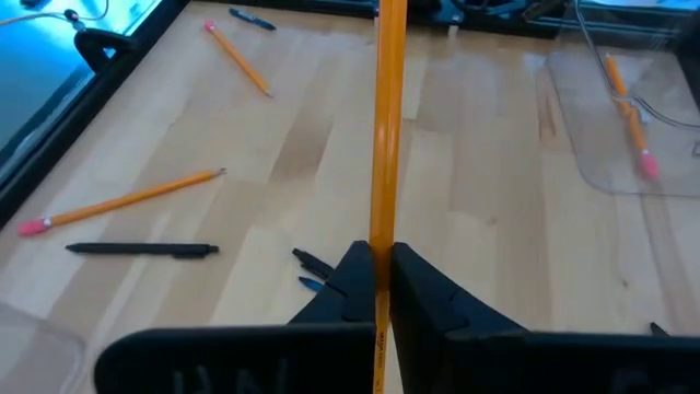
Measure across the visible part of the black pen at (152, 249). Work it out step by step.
Physical size ≈ 14.3 cm
Endpoints: (67, 248), (217, 251)
Size in pixels = √((217 − 67)² + (251 − 248)²) = 150 px
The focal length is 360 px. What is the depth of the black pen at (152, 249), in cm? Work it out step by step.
Distance = focal length × physical size / size in pixels = 360 × 14.3 / 150 = 34.3 cm
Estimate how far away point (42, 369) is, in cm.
27.9
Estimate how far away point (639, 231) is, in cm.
33.7
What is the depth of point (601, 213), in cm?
34.7
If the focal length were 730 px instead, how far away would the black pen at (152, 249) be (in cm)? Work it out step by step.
Distance = focal length × physical size / size in pixels = 730 × 14.3 / 150 = 69.6 cm
